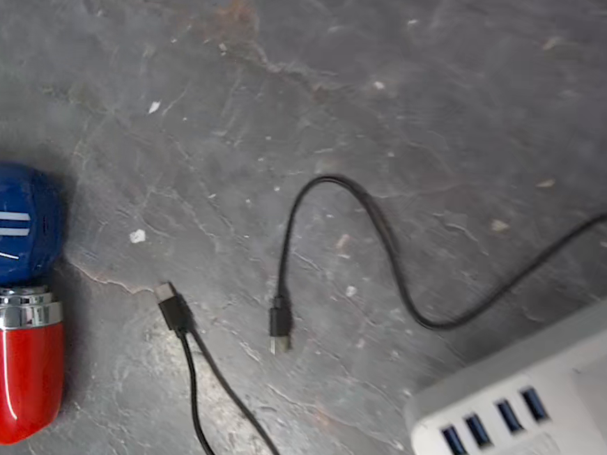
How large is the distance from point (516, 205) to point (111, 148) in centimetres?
18.8

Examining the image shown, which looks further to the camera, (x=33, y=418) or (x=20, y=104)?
(x=20, y=104)

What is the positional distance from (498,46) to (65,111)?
204mm

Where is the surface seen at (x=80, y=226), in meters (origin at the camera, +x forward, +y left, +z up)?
(0.231, 0.114, 0.000)

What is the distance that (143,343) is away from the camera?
22.4 cm

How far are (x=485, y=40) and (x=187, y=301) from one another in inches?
6.70

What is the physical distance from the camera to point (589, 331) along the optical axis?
17.4 cm

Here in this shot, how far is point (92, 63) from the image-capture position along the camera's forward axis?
234 millimetres

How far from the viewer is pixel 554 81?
0.204m

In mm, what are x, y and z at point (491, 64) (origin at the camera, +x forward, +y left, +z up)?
(207, -78, 63)

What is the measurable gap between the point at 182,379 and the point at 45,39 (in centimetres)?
17.5

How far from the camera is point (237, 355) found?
0.217m

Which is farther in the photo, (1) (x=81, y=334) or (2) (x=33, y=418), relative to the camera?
(1) (x=81, y=334)

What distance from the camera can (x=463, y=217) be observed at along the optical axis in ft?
0.675

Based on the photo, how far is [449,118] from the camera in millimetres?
209

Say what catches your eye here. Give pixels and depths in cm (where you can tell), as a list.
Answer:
- adapter cable (281, 321)
- red shaver (3, 382): 20.0 cm

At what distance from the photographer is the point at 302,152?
0.217 meters
